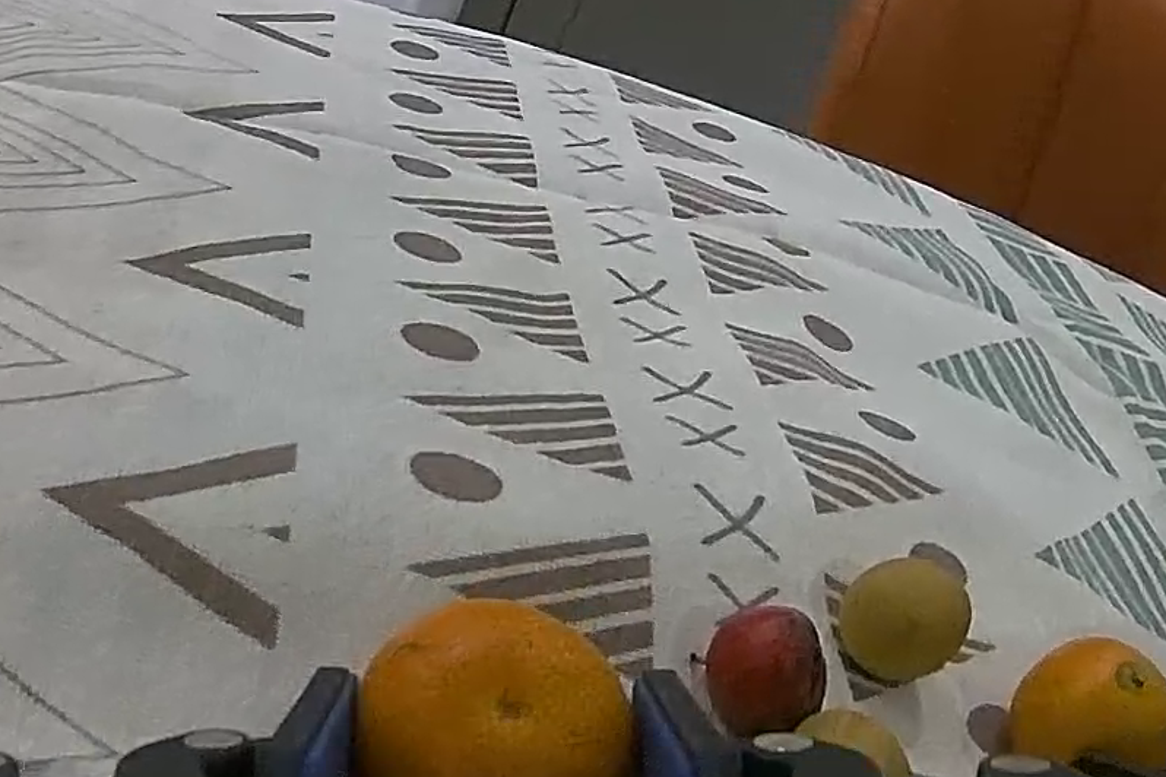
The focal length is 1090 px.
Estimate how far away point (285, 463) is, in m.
0.204
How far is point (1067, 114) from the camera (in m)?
0.731
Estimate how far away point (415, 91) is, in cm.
36.6
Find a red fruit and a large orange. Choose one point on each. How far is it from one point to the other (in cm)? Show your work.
Red fruit: at (769, 676), depth ≈ 18.8 cm
Large orange: at (493, 716), depth ≈ 13.1 cm
Gap in the image plane ≈ 5.0 cm
Depth gap = 18.8 - 13.1 = 5.7 cm
Total distance = √(gap in the image plane² + depth gap²) = √(5.0² + 5.7²) = 7.6 cm
